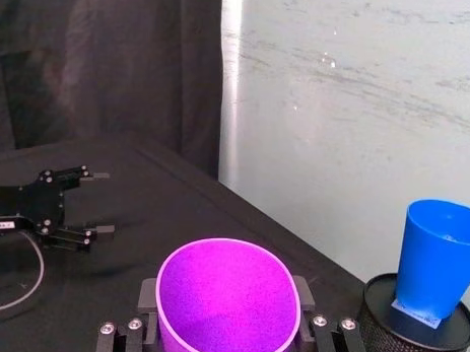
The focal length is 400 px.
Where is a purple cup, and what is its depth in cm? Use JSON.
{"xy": [227, 295], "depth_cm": 16.8}
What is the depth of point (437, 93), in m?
0.623
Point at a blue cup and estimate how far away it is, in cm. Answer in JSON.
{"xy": [442, 260], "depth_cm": 28.7}
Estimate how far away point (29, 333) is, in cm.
41.0
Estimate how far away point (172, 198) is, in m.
0.665
